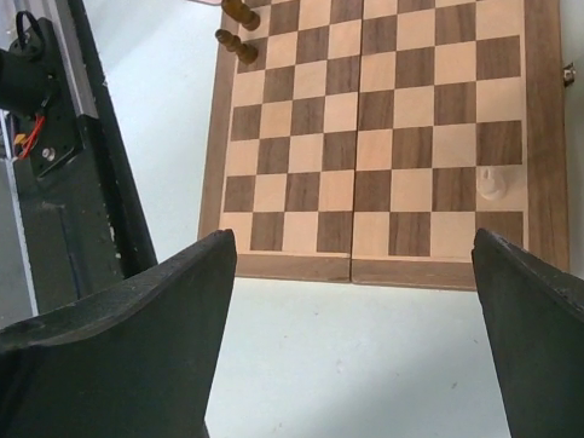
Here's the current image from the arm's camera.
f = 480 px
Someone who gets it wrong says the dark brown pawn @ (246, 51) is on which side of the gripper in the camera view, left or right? right
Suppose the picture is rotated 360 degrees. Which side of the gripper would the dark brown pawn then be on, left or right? left
